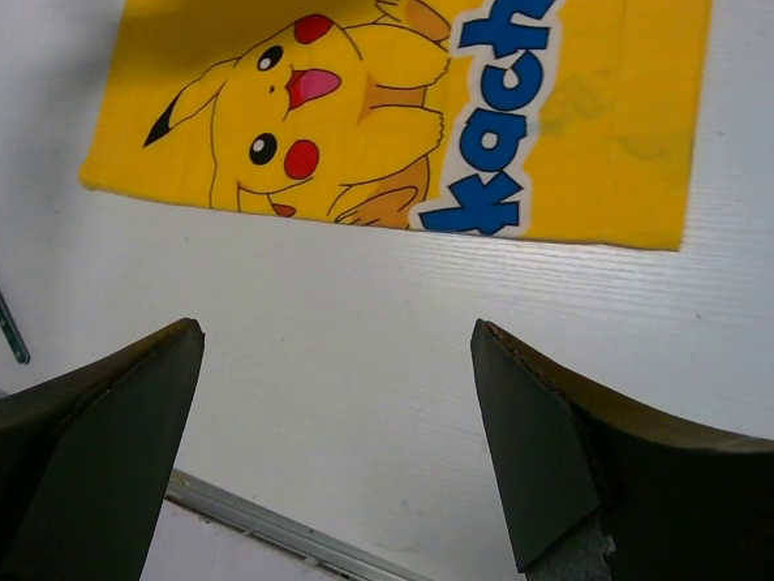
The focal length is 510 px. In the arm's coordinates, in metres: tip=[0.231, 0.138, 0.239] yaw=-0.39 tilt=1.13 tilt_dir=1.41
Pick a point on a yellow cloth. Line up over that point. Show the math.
Yellow cloth: pixel (489, 95)
Where the gripper would land: (489, 356)
Error right in the picture ~ 0.010 m
Error up in the picture ~ 0.190 m
Picture right, in the arm's axes = (cos(yaw), sin(yaw)) = (cos(-0.39), sin(-0.39)) = (0.925, -0.380)
Picture up, in the arm's axes = (-sin(yaw), cos(yaw)) = (0.380, 0.925)
Move = error right * picture right + error up * picture up = 0.010 * (0.925, -0.380) + 0.190 * (0.380, 0.925) = (0.081, 0.172) m
Target = tip + move = (0.231, 0.138) + (0.081, 0.172) = (0.312, 0.310) m
Length of the move = sqrt(0.081**2 + 0.172**2) = 0.190 m
Lined up before the move (within 0.02 m)? 0.190 >= 0.02, so no
